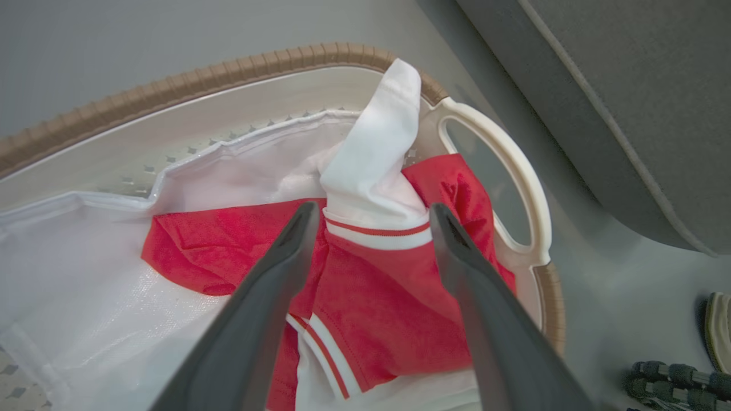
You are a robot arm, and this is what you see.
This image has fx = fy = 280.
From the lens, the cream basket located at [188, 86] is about 12.9 centimeters away.
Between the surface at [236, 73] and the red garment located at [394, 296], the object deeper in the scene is the red garment located at [394, 296].
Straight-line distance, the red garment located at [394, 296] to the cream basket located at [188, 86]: 16.0 centimeters.
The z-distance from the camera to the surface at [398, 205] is 15.5 centimeters.
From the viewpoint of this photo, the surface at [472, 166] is 18.0 centimeters away.
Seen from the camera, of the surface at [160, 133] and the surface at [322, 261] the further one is the surface at [322, 261].
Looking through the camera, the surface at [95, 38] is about 26.0 centimeters away.
